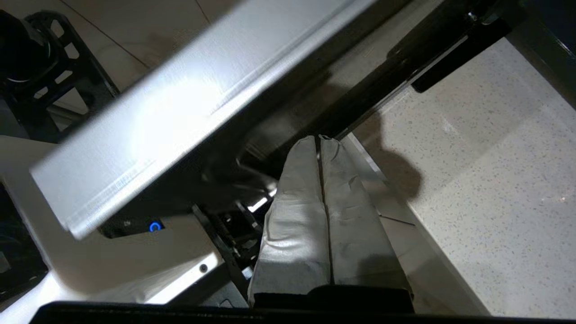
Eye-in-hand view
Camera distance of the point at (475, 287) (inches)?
13.2 in.
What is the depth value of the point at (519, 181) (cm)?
33.9 cm.
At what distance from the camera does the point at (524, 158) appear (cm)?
34.1 cm.
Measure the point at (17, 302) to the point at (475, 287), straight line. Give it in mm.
417 mm.
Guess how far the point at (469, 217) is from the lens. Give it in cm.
34.3 cm.
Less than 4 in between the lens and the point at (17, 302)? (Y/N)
N.
